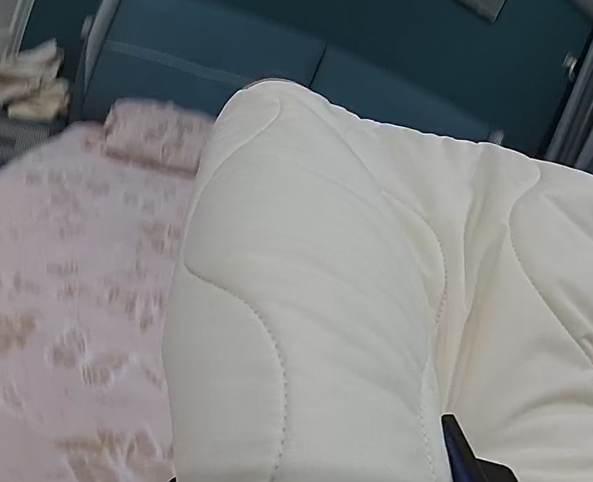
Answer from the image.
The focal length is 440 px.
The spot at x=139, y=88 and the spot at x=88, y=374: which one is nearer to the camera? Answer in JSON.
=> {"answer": "spot at x=88, y=374"}
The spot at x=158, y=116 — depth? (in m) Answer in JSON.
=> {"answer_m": 1.44}
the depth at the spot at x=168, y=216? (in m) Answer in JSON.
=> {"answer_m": 1.09}
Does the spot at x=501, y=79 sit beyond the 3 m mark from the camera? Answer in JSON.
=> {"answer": false}
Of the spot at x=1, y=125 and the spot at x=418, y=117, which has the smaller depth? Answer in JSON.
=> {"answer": "spot at x=1, y=125"}
